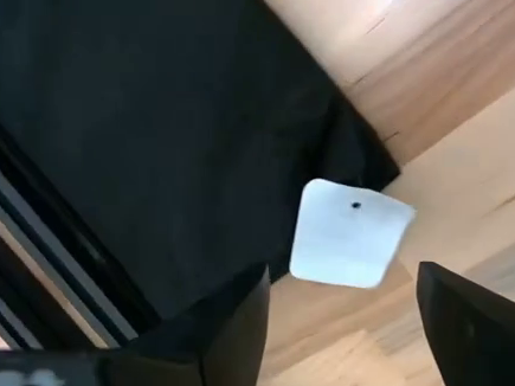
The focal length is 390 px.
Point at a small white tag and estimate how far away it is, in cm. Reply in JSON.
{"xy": [347, 235], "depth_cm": 13.7}
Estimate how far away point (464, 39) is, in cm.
11.4
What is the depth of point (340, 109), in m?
0.128
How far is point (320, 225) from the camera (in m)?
0.138
